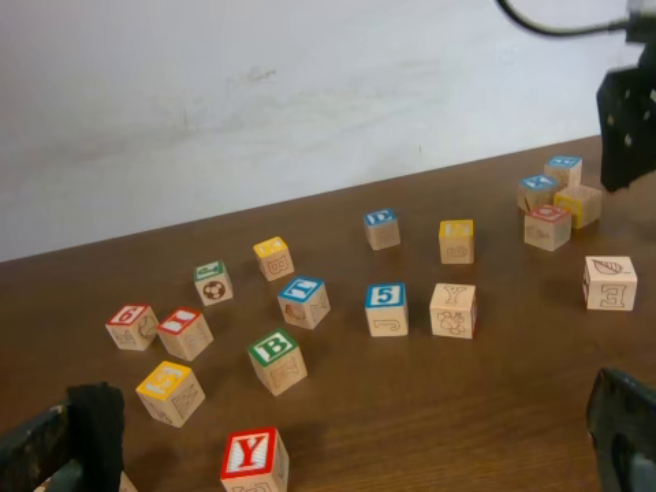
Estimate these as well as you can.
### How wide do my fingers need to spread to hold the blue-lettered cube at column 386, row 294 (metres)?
approximately 0.031 metres

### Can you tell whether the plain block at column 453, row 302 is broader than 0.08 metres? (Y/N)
N

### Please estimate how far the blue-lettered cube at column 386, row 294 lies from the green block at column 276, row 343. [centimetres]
approximately 9.3 centimetres

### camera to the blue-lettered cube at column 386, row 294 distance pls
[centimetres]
approximately 35.2 centimetres

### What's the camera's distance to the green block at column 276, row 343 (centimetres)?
approximately 32.6 centimetres

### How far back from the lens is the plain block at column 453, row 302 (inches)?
approximately 12.9 inches

